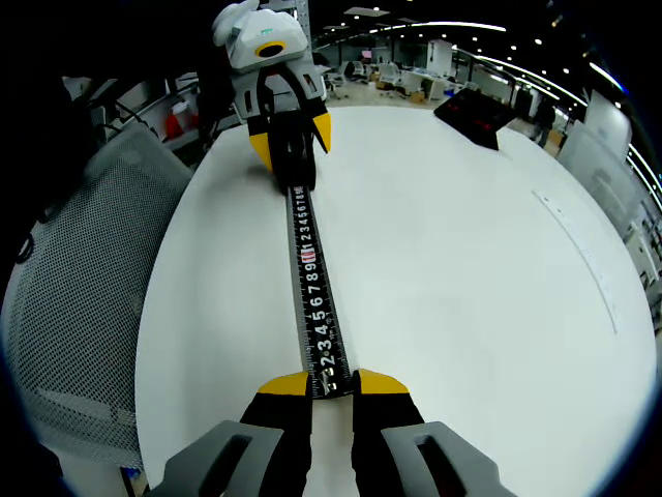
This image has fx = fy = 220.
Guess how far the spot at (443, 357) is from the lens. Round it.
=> 12 cm.
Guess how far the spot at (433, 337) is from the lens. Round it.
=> 13 cm.
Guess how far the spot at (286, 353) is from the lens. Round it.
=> 13 cm.
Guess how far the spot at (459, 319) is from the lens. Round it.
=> 13 cm.
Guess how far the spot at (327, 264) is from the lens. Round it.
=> 17 cm.
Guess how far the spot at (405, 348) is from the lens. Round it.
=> 13 cm.
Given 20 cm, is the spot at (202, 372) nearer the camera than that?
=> Yes.
